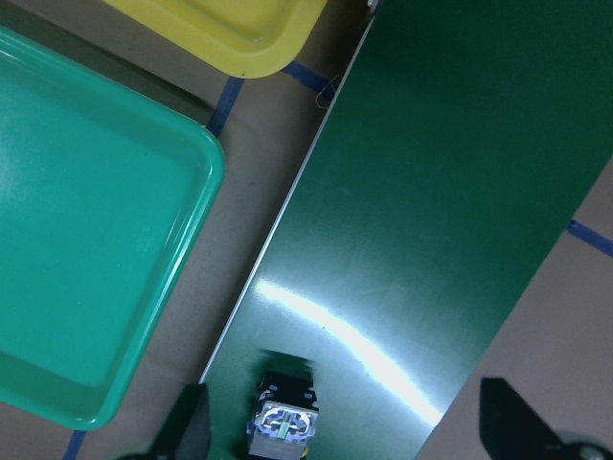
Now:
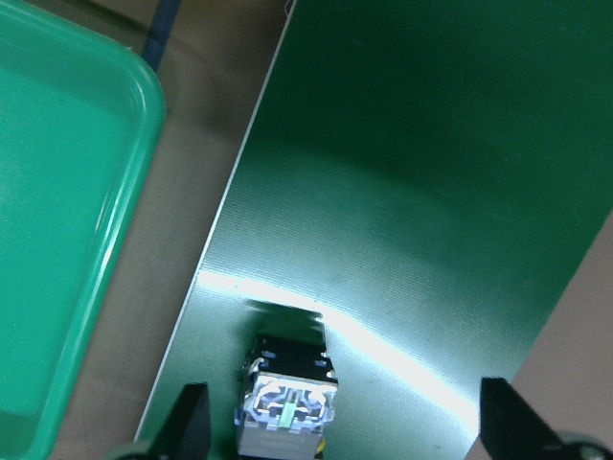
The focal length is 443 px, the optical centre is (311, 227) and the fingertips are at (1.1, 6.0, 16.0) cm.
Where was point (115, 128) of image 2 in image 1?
[184, 176]
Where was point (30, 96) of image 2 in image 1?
[123, 150]
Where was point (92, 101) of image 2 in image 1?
[168, 155]
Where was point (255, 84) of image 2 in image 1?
[291, 152]
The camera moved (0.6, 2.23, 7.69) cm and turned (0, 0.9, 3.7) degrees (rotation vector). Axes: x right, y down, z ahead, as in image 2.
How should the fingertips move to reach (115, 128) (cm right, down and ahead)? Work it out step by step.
In image 1: (184, 176)
Lens distortion: small
With the camera's turn undone = (184, 176) rotated by (0, -0.9, -3.7) degrees = (173, 184)
Parallax in x = 173 − 115 = 58 px
Pixels from centre = 173 − 311 = -138 px
Depth = (focal length × move right − pixels from centre × move ahead) / parallax = (443 × 0.6 − (-138) × 7.69) / 58 = (265.8 − (-1061.22)) / 58 = 1327.02 / 58 = 22.9 cm
Right of the camera = (x − centre x) × depth / focal length = (115 − 311) × 22.9 / 443 = -10.1 cm
Down from the camera = (y − centre y) × depth / focal length = (128 − 227) × 22.9 / 443 = -5.1 cm
From the fingertips = (right, down, depth) − fingertips = (-10.1, -5.1, 22.9) − (1.1, 6.0, 16.0) = (-11.2, -11.1, 6.9) cm
If I closed now, would that point be between the fingertips? no
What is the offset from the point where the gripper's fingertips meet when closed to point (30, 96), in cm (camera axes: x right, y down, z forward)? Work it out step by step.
In image 1: (123, 150)
Lens distortion: small
With the camera's turn undone = (123, 150) rotated by (0, -0.9, -3.7) degrees = (110, 162)
Parallax in x = 110 − 30 = 80 px
Pixels from centre = 110 − 311 = -201 px
Depth = (focal length × move right − pixels from centre × move ahead) / parallax = (443 × 0.6 − (-201) × 7.69) / 80 = (265.8 − (-1545.69)) / 80 = 1811.49 / 80 = 22.6 cm
Right of the camera = (x − centre x) × depth / focal length = (30 − 311) × 22.6 / 443 = -14.3 cm
Down from the camera = (y − centre y) × depth / focal length = (96 − 227) × 22.6 / 443 = -6.7 cm
From the fingertips = (right, down, depth) − fingertips = (-14.3, -6.7, 22.6) − (1.1, 6.0, 16.0) = (-15.4, -12.7, 6.6) cm
If I closed now, would that point be between the fingertips? no
